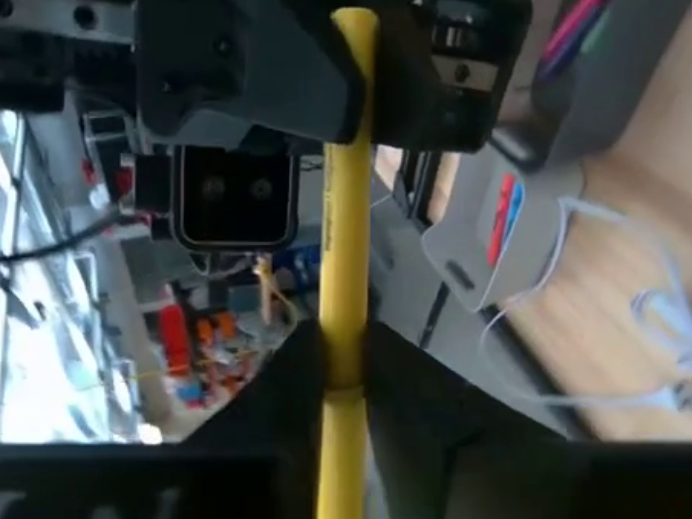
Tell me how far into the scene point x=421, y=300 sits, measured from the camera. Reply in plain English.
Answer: 2827 mm, roughly.
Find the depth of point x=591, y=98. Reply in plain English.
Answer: Its depth is about 413 mm.
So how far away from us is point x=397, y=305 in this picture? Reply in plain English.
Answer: Point x=397, y=305 sits about 3121 mm away.
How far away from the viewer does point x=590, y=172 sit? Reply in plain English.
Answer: I'd estimate 511 mm.
